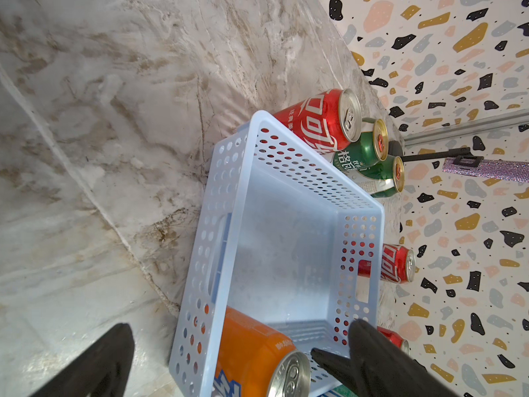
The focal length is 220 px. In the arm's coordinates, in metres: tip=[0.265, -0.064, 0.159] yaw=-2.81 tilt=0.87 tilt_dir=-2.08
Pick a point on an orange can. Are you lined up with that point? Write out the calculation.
Orange can: at (262, 365)
Where the gripper would land if lowered vertically: (134, 273)
Gap right in the image: about 0.060 m
Gap up in the image: about -0.055 m
Image right, in the arm's axes = (cos(yaw), sin(yaw)) = (cos(-2.81), sin(-2.81)) = (-0.946, -0.326)
Image up, in the arm's axes = (-sin(yaw), cos(yaw)) = (0.326, -0.946)
Move = gap right * image right + gap up * image up = 0.060 * (-0.946, -0.326) + (-0.055) * (0.326, -0.946) = (-0.075, 0.032) m
Goal = tip + move = (0.265, -0.064) + (-0.075, 0.032) = (0.190, -0.032) m
Distance to move = sqrt((-0.075)^2 + 0.032^2) = 0.082 m
Lined up (within 0.02 m)? 0.082 >= 0.02, so no
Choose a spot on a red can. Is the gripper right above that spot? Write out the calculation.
Red can: at (324, 119)
Where the gripper would land if lowered vertically: (134, 273)
Gap right in the image: about 0.154 m
Gap up in the image: about 0.145 m
Image right, in the arm's axes = (cos(yaw), sin(yaw)) = (cos(-2.81), sin(-2.81)) = (-0.946, -0.326)
Image up, in the arm's axes = (-sin(yaw), cos(yaw)) = (0.326, -0.946)
Move = gap right * image right + gap up * image up = 0.154 * (-0.946, -0.326) + 0.145 * (0.326, -0.946) = (-0.098, -0.187) m
Goal = tip + move = (0.265, -0.064) + (-0.098, -0.187) = (0.167, -0.251) m
Distance to move = sqrt((-0.098)^2 + (-0.187)^2) = 0.211 m
Lined up (within 0.02 m)? 0.211 >= 0.02, so no
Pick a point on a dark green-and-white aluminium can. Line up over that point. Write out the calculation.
Dark green-and-white aluminium can: at (380, 180)
Where the gripper would land if lowered vertically: (134, 273)
Gap right in the image: about 0.319 m
Gap up in the image: about 0.103 m
Image right, in the arm's axes = (cos(yaw), sin(yaw)) = (cos(-2.81), sin(-2.81)) = (-0.946, -0.326)
Image up, in the arm's axes = (-sin(yaw), cos(yaw)) = (0.326, -0.946)
Move = gap right * image right + gap up * image up = 0.319 * (-0.946, -0.326) + 0.103 * (0.326, -0.946) = (-0.268, -0.201) m
Goal = tip + move = (0.265, -0.064) + (-0.268, -0.201) = (-0.003, -0.265) m
Distance to move = sqrt((-0.268)^2 + (-0.201)^2) = 0.335 m
Already lined up (within 0.02 m)? 0.335 >= 0.02, so no
